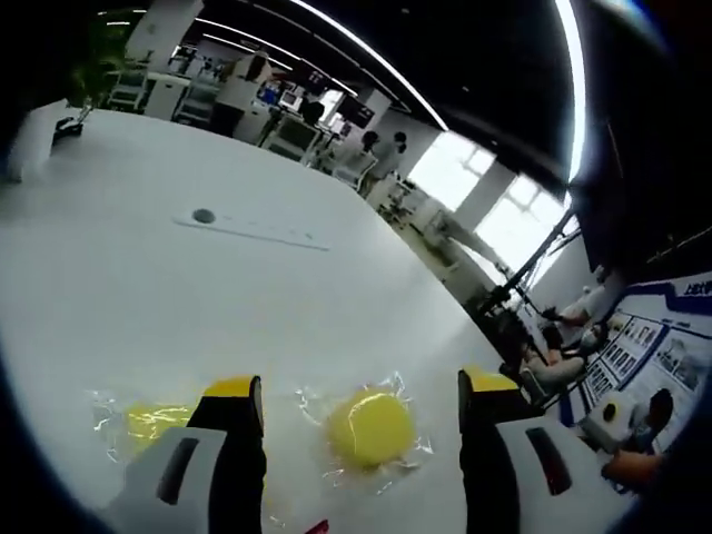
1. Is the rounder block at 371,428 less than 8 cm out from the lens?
No.
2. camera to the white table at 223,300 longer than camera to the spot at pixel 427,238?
No.
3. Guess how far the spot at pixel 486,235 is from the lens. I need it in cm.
426.9 cm, roughly.
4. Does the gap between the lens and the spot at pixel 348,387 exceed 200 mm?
Yes.
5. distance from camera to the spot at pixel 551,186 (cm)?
That's 328.6 cm.
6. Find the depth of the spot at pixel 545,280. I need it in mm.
That's 3323 mm.
